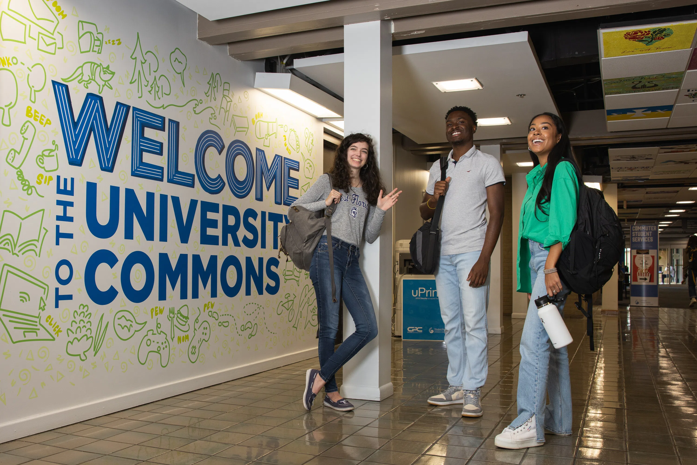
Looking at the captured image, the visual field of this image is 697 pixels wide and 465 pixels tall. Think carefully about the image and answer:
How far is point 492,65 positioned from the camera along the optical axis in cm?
474

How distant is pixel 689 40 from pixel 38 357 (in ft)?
16.3

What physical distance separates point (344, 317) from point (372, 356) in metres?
0.31

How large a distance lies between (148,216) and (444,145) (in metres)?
5.46

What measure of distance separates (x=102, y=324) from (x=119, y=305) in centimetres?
16

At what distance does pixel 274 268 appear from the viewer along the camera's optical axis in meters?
5.03

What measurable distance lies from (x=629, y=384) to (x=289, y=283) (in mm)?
2963

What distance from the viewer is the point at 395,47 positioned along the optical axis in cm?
452

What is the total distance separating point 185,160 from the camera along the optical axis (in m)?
3.98

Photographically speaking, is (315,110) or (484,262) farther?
(315,110)

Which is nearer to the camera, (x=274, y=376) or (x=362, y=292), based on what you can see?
(x=362, y=292)

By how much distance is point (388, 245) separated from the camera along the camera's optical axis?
12.8ft

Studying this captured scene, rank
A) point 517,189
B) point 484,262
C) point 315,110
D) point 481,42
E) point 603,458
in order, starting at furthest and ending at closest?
point 517,189 > point 315,110 > point 481,42 > point 484,262 > point 603,458

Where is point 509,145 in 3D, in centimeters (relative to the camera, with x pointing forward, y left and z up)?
(788, -228, 123)

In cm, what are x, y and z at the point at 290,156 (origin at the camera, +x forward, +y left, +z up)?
(536, 56, 73)

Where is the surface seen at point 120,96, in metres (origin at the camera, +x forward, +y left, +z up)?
(3.45, 1.41, 0.84)

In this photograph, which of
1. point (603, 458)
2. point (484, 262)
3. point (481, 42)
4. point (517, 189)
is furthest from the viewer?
point (517, 189)

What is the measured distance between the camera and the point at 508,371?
15.4ft

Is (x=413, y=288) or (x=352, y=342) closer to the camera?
(x=352, y=342)

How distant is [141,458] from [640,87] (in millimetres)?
5443

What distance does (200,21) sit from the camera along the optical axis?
13.8ft

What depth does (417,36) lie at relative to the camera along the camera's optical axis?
13.6ft

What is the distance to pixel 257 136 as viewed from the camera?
485 cm
